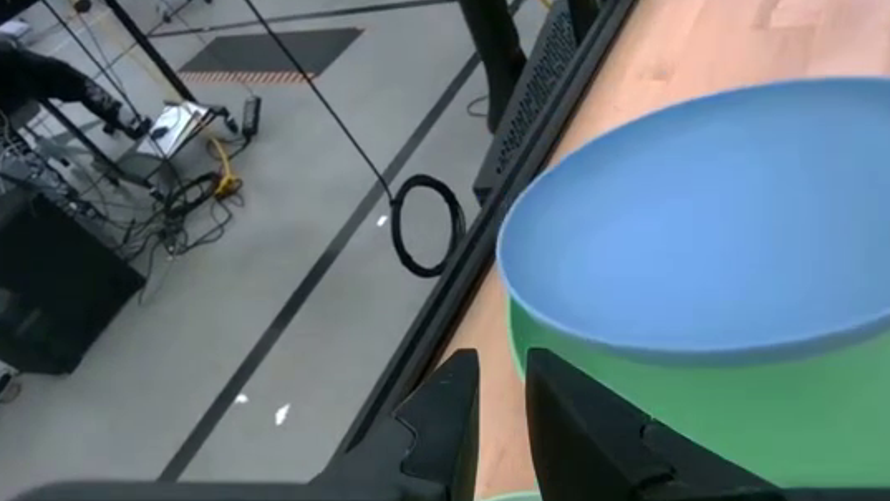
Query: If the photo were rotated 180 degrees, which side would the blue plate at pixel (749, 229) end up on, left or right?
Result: left
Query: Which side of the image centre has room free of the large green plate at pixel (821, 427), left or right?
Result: left
